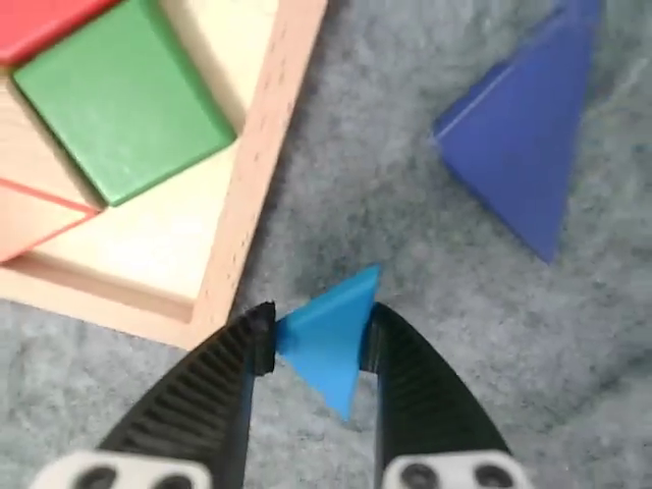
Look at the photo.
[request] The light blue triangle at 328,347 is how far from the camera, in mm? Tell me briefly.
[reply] Depth: 119 millimetres.
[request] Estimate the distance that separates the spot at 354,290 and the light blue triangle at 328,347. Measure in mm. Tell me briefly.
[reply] Close to 17 millimetres.
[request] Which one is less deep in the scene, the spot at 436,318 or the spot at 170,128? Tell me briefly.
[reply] The spot at 170,128.
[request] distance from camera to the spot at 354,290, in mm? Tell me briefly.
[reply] The spot at 354,290 sits about 114 millimetres away.
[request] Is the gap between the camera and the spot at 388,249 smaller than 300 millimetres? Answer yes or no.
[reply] yes
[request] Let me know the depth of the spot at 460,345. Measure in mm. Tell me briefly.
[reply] The camera is 142 millimetres from the spot at 460,345.
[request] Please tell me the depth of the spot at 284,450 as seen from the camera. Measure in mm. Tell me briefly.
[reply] The depth is 159 millimetres.
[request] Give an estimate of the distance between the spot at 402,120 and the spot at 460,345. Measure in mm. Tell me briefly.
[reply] Roughly 71 millimetres in a straight line.
